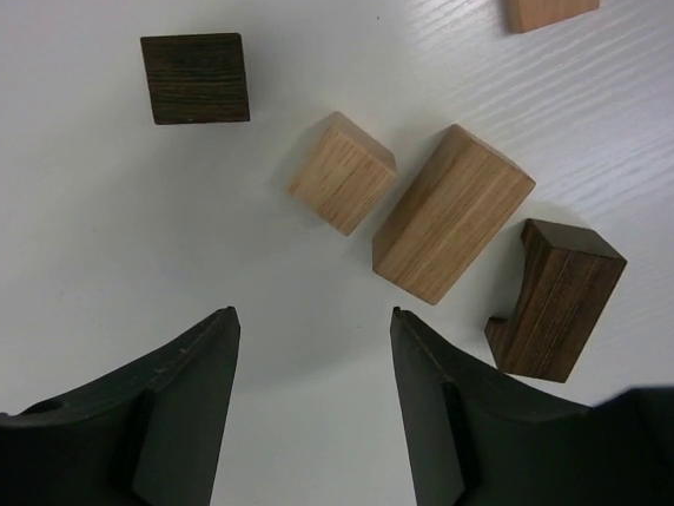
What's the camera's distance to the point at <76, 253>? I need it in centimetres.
21.6 cm
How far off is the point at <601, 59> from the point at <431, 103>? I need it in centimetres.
6.0 cm
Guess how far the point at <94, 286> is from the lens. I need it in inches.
8.8 in
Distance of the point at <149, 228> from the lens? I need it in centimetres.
20.7 cm
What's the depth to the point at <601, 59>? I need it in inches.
6.5 in
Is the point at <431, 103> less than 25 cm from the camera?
Yes
